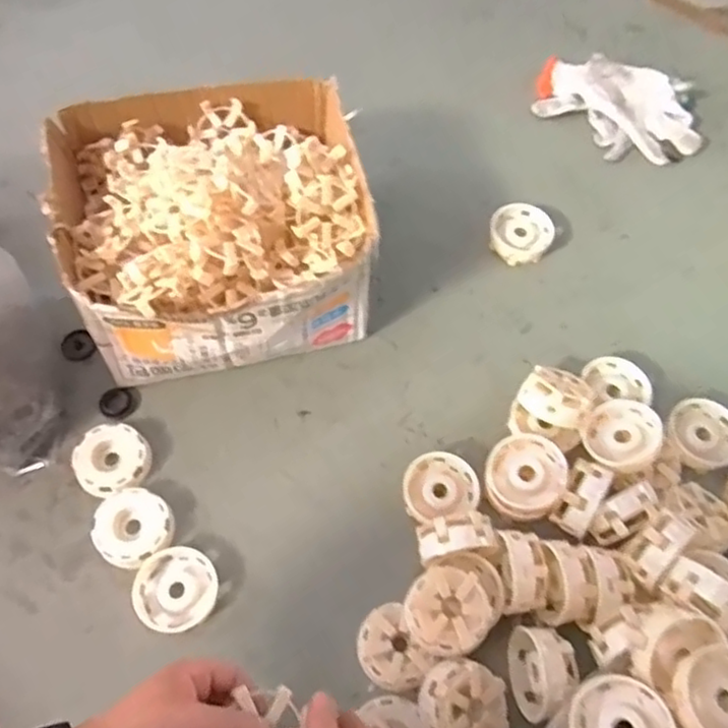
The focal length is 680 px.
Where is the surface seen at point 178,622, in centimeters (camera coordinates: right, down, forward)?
(-15.7, 21.9, 57.3)

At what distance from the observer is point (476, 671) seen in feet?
1.738

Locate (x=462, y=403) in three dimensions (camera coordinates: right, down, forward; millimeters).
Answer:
(99, 40, 686)

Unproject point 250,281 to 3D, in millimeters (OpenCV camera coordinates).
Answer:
(-101, -74, 608)

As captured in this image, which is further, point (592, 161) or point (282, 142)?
point (592, 161)

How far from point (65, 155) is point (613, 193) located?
0.625 m

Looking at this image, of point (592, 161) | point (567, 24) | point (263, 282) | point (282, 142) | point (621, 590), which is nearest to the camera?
point (621, 590)

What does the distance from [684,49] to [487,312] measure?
0.547m

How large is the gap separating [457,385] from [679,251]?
329 mm

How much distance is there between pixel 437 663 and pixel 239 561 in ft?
0.635

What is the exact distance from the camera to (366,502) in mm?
648

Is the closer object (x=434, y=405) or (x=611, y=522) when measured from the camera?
(x=611, y=522)

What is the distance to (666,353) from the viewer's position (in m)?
0.882

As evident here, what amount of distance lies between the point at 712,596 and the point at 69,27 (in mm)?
1016

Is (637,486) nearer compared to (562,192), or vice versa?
(637,486)

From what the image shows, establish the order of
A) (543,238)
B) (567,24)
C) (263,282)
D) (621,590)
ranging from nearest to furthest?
(621,590) < (263,282) < (543,238) < (567,24)

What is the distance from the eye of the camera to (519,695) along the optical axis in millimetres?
562

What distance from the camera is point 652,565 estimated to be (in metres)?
0.544

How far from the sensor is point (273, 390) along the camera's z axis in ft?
2.258

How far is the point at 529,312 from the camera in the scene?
29.09 inches

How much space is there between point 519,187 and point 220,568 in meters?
0.554

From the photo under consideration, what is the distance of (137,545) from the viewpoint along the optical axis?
23.40 inches

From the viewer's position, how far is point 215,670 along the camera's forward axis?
46.5 centimetres
